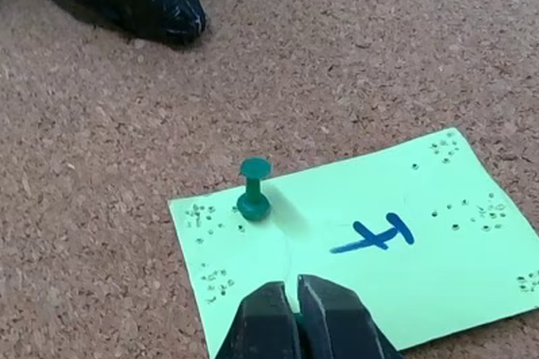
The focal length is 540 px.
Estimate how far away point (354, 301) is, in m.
0.085
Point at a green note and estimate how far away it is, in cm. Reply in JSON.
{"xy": [478, 267], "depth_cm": 11.8}
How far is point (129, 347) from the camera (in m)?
0.114
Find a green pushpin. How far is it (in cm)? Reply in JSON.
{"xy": [253, 204], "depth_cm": 12.7}
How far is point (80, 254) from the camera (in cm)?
12.7
